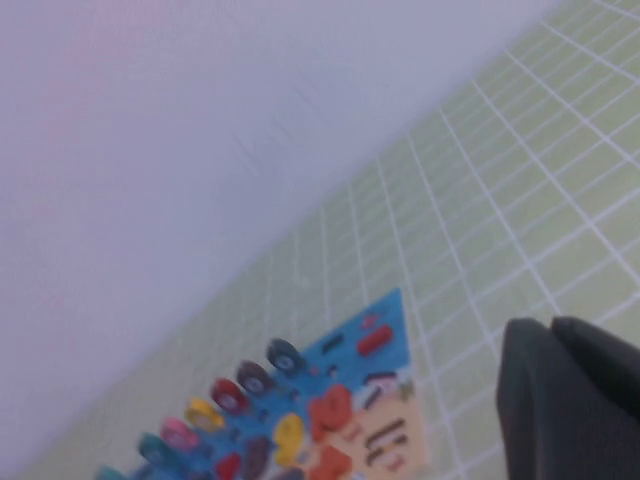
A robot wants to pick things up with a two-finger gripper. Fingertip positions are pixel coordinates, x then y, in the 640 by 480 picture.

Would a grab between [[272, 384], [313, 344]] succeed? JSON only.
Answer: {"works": true}

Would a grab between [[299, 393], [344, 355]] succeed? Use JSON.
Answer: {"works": false, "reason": "misses"}

